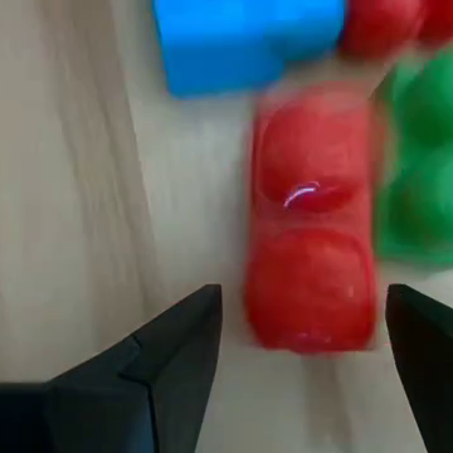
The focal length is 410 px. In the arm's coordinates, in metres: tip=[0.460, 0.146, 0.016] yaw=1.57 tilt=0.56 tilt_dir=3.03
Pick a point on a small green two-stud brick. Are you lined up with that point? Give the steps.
Small green two-stud brick: at (439, 165)
Spot straight below the gripper: (304, 297)
Offset right in the picture ≈ 0.034 m
Offset up in the picture ≈ 0.033 m
Picture right, in the arm's axes = (cos(yaw), sin(yaw)) = (cos(1.57), sin(1.57)) = (0.001, 1.000)
Picture up, in the arm's axes = (-sin(yaw), cos(yaw)) = (-1.000, 0.001)
Move = offset right × picture right + offset up × picture up = 0.034 × (0.001, 1.000) + 0.033 × (-1.000, 0.001) = (-0.033, 0.034) m
Goal = tip + move = (0.460, 0.146) + (-0.033, 0.034) = (0.427, 0.180) m
Distance to move = √((-0.033)² + 0.034²) = 0.047 m
Lined up (within 0.02 m)? 0.047 ≥ 0.02, so no
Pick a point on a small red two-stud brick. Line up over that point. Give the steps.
Small red two-stud brick: at (312, 214)
Spot straight below the gripper: (304, 297)
Offset right in the picture ≈ 0.001 m
Offset up in the picture ≈ 0.021 m
Picture right, in the arm's axes = (cos(yaw), sin(yaw)) = (cos(1.57), sin(1.57)) = (0.001, 1.000)
Picture up, in the arm's axes = (-sin(yaw), cos(yaw)) = (-1.000, 0.001)
Move = offset right × picture right + offset up × picture up = 0.001 × (0.001, 1.000) + 0.021 × (-1.000, 0.001) = (-0.021, 0.001) m
Goal = tip + move = (0.460, 0.146) + (-0.021, 0.001) = (0.439, 0.147) m
Distance to move = √((-0.021)² + 0.001²) = 0.021 m
Lined up to begin with (within 0.02 m)? 0.021 ≥ 0.02, so no
